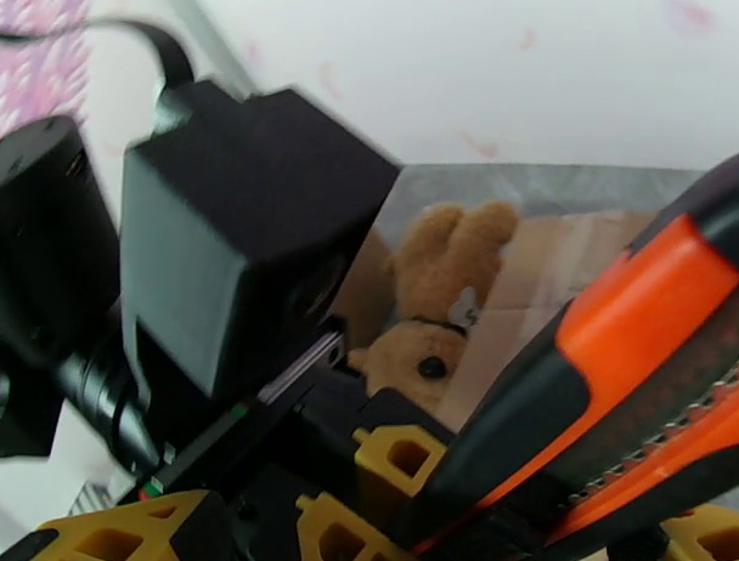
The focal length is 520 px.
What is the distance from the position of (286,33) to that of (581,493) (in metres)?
0.798

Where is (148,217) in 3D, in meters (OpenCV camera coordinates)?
(-0.034, -0.009, 0.072)

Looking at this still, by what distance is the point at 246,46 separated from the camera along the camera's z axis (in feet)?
2.644

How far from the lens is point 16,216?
0.387 ft

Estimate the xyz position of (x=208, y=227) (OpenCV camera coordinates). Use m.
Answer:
(-0.021, -0.007, 0.066)

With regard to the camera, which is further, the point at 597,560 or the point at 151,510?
the point at 597,560

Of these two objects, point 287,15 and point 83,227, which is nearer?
point 83,227

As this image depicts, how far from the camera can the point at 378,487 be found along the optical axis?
128 millimetres

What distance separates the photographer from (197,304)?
7.5cm

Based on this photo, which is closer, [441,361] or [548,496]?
[548,496]

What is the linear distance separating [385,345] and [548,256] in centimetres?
17.5

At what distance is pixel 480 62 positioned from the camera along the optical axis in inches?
22.91

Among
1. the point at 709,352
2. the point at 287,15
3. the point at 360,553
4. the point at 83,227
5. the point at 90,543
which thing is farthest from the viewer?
the point at 287,15

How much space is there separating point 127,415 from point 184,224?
0.101 metres

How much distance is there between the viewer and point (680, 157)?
20.04 inches

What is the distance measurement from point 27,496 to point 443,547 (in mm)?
893

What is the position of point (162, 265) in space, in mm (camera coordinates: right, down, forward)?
(-33, -2, 76)

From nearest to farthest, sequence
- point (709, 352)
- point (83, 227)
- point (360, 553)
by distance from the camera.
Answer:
point (709, 352) → point (360, 553) → point (83, 227)

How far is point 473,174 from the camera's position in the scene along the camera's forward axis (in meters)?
0.719

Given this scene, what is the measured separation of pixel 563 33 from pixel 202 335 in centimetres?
54.2

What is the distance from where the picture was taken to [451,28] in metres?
0.566

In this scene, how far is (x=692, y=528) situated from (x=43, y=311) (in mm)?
175

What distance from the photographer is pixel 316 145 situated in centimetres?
8.6
